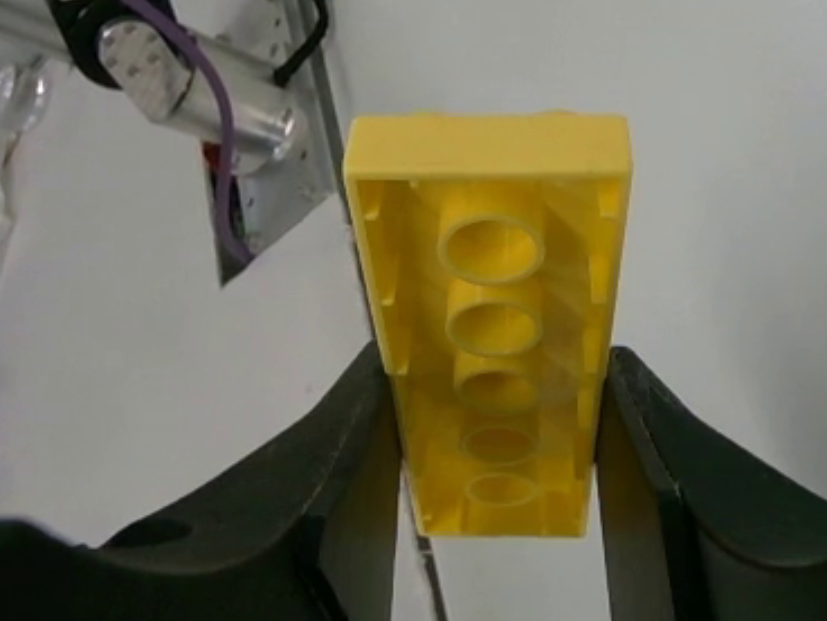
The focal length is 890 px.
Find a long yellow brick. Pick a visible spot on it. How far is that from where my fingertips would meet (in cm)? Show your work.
Where the fingertips would meet: pixel (501, 364), depth ≈ 14.9 cm
Long yellow brick: pixel (491, 295), depth ≈ 11.3 cm
Forward = object depth - fingertip depth = 11.3 - 14.9 = -3.6 cm
Right of the fingertips ≈ -0.1 cm
Down from the fingertips ≈ -1.4 cm
Straight-line distance = √(forward² + right² + down²) = √((-3.6)² + (-0.1)² + (-1.4)²) = 3.9 cm
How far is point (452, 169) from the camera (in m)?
0.096
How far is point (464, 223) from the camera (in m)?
0.102
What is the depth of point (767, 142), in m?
0.378
